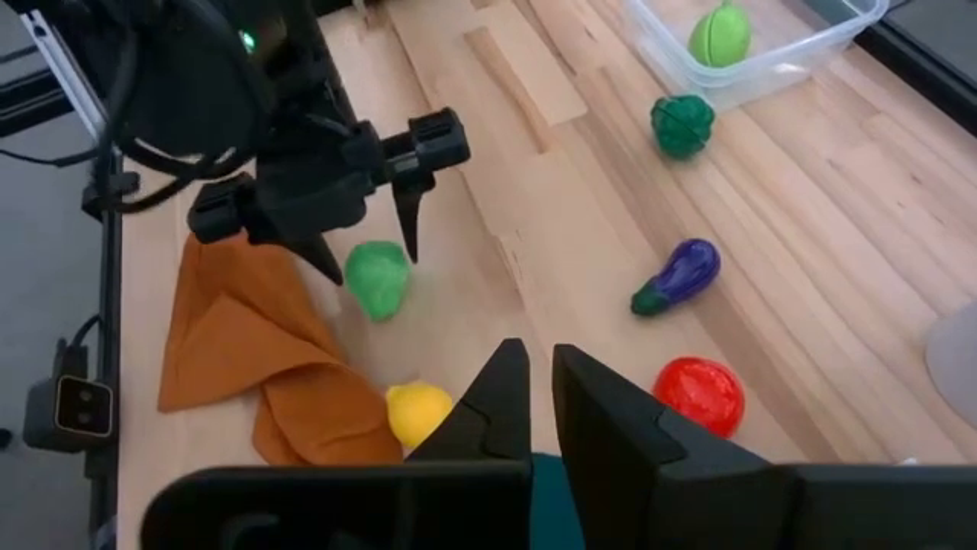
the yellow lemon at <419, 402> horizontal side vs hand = left
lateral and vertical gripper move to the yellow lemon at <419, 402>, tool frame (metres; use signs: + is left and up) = 0.054, -0.134
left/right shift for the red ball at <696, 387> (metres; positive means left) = -0.119
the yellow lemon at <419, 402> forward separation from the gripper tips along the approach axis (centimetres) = 18.0
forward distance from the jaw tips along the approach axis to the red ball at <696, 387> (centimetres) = 16.5
